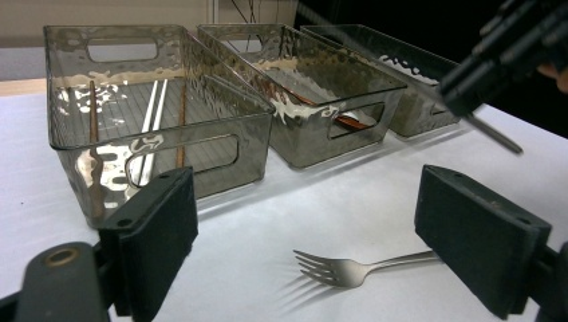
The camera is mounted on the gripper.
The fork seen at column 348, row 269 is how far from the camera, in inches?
8.7 in
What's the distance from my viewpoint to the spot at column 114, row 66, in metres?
0.385 m
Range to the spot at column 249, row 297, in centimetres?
19.2 cm
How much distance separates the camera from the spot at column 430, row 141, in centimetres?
39.7 cm
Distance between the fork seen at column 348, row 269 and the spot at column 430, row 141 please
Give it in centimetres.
25.7 cm
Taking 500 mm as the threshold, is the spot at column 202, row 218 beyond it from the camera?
no
